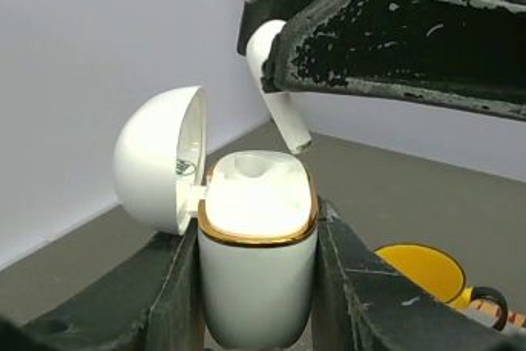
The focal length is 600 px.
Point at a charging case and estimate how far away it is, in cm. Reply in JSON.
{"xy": [255, 209], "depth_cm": 11.3}
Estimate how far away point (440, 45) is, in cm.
13.7
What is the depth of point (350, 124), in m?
1.026
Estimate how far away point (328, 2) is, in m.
0.125
